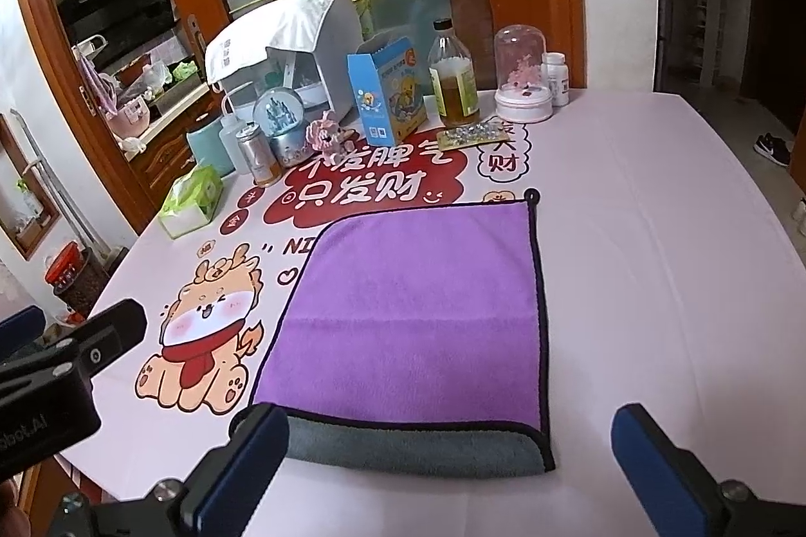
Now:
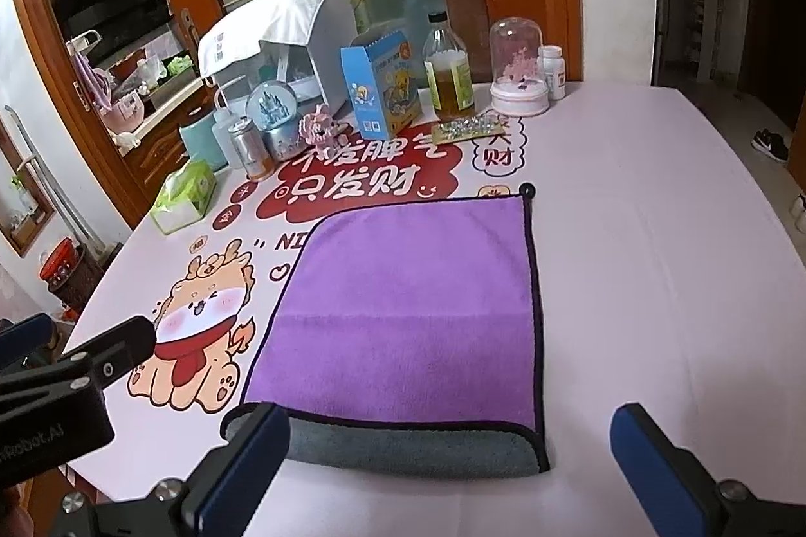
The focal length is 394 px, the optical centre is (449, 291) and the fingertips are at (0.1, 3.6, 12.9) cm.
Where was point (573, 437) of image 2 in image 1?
[577, 438]
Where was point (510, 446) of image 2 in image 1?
[516, 446]
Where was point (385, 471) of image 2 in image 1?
[392, 470]
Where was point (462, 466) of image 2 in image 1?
[468, 466]
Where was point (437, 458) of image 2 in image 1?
[444, 458]
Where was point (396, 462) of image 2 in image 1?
[403, 462]
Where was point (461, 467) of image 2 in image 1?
[467, 467]
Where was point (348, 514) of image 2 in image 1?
[356, 513]
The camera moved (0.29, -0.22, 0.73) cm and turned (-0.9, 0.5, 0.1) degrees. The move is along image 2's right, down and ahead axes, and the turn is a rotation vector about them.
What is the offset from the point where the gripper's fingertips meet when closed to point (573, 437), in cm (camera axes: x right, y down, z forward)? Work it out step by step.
Match in image 1: (577, 438)
Lens distortion: too large to triangulate
Depth ≈ 29.5 cm
Right of the camera ≈ 10.1 cm
Down from the camera ≈ 11.9 cm
Offset = (right, down, depth) - fingertips = (10.1, 11.9, 29.5) - (0.1, 3.6, 12.9) = (10.0, 8.3, 16.6) cm
If I closed now, would that point be between the fingertips? no
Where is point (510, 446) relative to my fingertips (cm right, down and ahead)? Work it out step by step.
Match in image 1: (516, 446)
Lens distortion: small
With the camera's turn undone = (516, 446) rotated by (0.9, -0.5, -0.1) degrees = (512, 439)
Parallax in y = 439 - 446 = -7 px, too small to triangulate
Depth ≈ 28.4 cm
Right of the camera ≈ 4.6 cm
Down from the camera ≈ 11.9 cm
Offset = (right, down, depth) - fingertips = (4.6, 11.9, 28.4) - (0.1, 3.6, 12.9) = (4.5, 8.3, 15.5) cm
If I closed now, would that point be between the fingertips? no
